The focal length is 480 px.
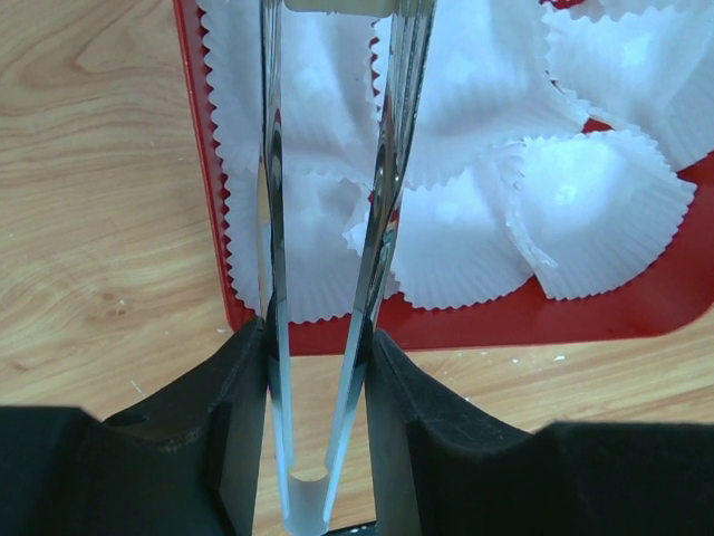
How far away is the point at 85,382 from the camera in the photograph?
0.863 ft

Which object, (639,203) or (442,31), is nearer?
(442,31)

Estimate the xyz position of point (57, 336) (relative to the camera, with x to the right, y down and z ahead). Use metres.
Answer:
(-0.158, 0.036, 0.240)

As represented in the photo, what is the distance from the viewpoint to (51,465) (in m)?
0.035

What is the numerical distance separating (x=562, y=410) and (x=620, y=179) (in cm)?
17.0

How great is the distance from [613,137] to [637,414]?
0.232 m

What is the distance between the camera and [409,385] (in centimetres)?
9.6

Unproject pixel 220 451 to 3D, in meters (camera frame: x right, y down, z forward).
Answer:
(-0.022, 0.030, 0.076)

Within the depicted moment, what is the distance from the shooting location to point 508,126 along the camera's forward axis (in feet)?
0.582

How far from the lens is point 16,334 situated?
23.6cm

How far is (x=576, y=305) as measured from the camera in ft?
0.699

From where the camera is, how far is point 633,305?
211 millimetres

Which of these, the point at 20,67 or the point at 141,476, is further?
the point at 20,67

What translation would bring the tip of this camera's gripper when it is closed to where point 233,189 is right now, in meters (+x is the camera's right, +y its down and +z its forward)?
(-0.031, -0.048, 0.018)

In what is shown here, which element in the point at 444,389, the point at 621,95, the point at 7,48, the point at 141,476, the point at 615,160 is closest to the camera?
the point at 141,476

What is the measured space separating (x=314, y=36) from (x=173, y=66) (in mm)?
53

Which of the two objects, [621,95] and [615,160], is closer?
[621,95]

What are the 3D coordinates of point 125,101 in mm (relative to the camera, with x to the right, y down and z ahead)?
(-88, -63, 176)

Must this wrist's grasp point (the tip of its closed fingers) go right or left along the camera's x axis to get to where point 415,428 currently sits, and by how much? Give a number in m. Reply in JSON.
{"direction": "right", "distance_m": 0.021}

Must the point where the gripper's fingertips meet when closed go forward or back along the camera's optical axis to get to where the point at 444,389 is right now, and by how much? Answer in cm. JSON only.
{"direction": "back", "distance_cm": 5.2}

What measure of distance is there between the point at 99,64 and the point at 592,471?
193 mm

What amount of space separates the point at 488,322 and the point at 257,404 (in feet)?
0.380

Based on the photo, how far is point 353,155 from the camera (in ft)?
0.574

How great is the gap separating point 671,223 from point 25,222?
0.901 ft

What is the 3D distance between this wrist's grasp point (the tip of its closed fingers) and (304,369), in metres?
0.133

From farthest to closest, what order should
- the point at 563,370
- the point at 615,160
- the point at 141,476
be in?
the point at 563,370
the point at 615,160
the point at 141,476

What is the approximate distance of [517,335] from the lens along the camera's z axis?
0.640ft
